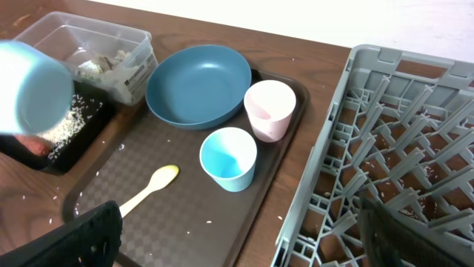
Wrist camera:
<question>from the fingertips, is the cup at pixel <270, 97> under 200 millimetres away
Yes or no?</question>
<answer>no</answer>
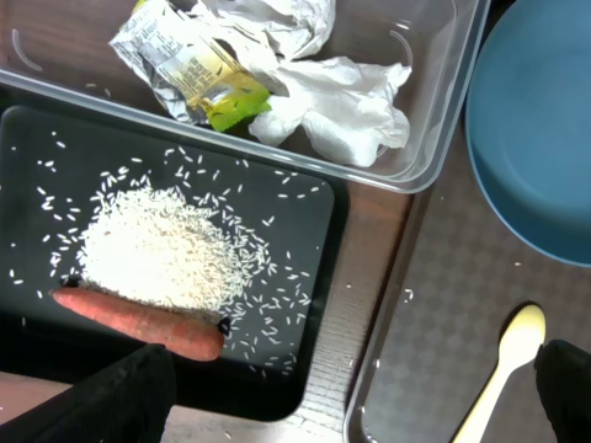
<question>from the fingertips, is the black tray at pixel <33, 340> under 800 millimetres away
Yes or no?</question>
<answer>yes</answer>
